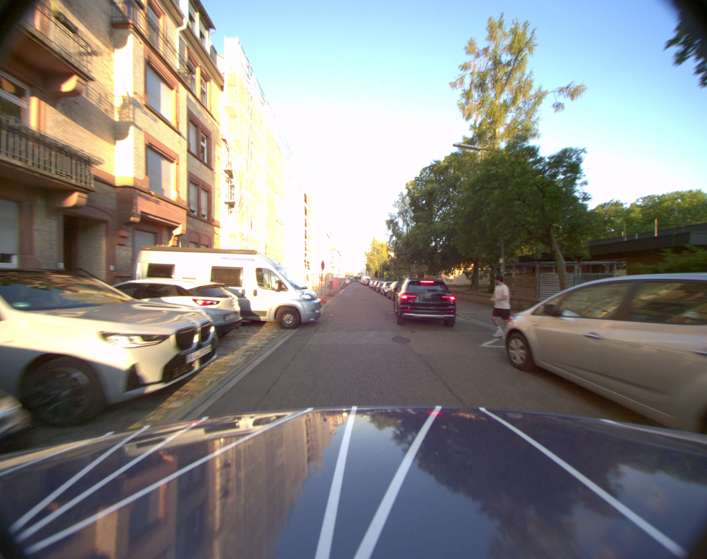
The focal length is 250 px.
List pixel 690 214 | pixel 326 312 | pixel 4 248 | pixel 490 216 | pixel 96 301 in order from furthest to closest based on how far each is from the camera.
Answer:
pixel 690 214 > pixel 326 312 > pixel 490 216 > pixel 4 248 > pixel 96 301

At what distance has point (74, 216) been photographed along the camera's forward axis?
7949 millimetres

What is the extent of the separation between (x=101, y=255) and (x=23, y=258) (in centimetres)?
232

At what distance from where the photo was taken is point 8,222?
6547 mm

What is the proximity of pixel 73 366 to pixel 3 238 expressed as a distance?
7.73 m

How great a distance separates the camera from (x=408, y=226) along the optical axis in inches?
1565

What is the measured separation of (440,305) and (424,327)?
1484 mm

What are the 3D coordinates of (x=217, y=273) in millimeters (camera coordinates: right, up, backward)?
(-4270, 262, -7732)

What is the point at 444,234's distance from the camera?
22751mm

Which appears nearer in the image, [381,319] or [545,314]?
[545,314]

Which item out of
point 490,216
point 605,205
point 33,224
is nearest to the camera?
point 33,224

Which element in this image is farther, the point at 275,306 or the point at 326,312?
the point at 326,312

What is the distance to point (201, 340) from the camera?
12.1ft

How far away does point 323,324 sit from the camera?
374 inches

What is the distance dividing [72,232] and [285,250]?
56.3ft

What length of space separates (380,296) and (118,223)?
1925 centimetres

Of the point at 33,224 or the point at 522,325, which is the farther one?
the point at 33,224

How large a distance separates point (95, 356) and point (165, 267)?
20.5 feet

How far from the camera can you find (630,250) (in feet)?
50.7

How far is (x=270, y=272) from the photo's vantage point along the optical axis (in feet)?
25.7

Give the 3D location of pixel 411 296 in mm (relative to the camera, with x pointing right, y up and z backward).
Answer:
(1720, -427, -7504)

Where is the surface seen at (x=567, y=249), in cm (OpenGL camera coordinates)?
(1138, 173, -1328)

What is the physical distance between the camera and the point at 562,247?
43.7 feet
